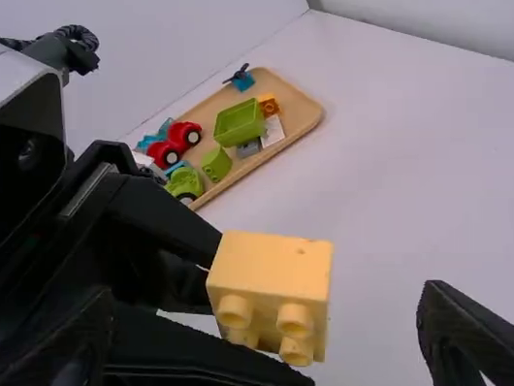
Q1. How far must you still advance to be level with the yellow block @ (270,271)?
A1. I'd say 10 millimetres.

